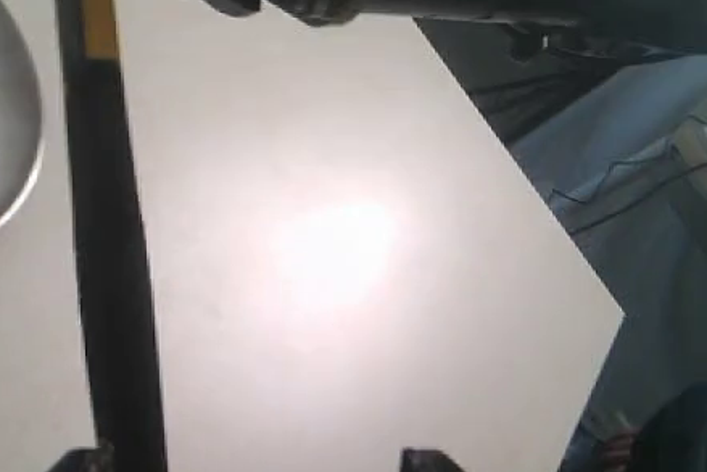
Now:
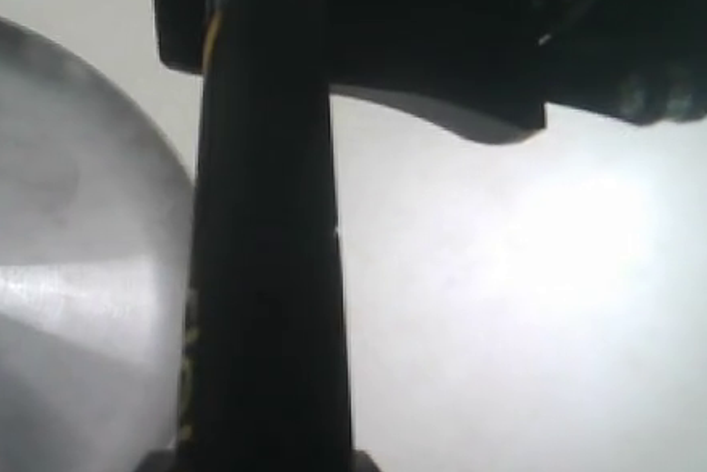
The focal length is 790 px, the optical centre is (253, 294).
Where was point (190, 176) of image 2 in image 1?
[25, 52]
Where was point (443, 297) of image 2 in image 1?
[212, 197]
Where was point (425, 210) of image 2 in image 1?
[208, 134]
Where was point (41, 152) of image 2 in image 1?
out of view
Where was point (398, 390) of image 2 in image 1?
[169, 250]
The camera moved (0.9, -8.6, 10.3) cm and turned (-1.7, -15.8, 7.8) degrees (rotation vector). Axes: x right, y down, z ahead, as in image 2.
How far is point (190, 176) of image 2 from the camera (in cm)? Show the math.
Same point in image 1: (25, 52)
Lens distortion: small
Corrected for the turn = (25, 52) rotated by (1.7, 15.8, -7.8) degrees = (216, 55)
Shift in y = 55 - 176 = -121 px
Pixels from centre = 55 - 294 = -239 px
Depth = (focal length * move down - pixels from centre * move ahead) / shift = (790 * (-8.6) - (-239) * 10.3) / (-121) = (-6794 - (-2461.7)) / (-121) = -4332.3 / (-121) = 35.8 cm
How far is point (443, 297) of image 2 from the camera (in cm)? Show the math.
Same point in image 1: (212, 197)
Lens distortion: small
Corrected for the turn = (212, 197) rotated by (1.7, 15.8, -7.8) degrees = (418, 162)
Shift in y = 162 - 297 = -135 px
Pixels from centre = 162 - 294 = -132 px
Depth = (focal length * move down - pixels from centre * move ahead) / shift = (790 * (-8.6) - (-132) * 10.3) / (-135) = (-6794 - (-1359.6)) / (-135) = -5434.4 / (-135) = 40.3 cm
